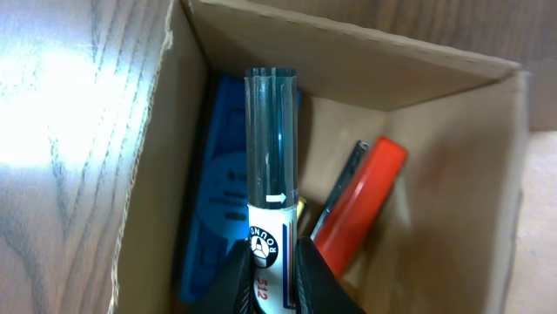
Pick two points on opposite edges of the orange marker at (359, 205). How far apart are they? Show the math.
Actual size ≈ 2.4 cm
Endpoints: (342, 195), (376, 215)
Size in the image = sqrt((376 - 342)^2 + (215 - 195)^2) = 39 px
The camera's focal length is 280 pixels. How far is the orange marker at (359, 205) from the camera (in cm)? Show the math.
Distance = focal length * actual size / size in the image = 280 * 2.4 / 39 = 17.2 cm
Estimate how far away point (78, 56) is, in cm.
18.4
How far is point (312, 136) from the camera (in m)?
0.20
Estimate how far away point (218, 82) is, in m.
0.18
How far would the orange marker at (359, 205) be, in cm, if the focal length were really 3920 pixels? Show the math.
Distance = focal length * actual size / size in the image = 3920 * 2.4 / 39 = 241.2 cm
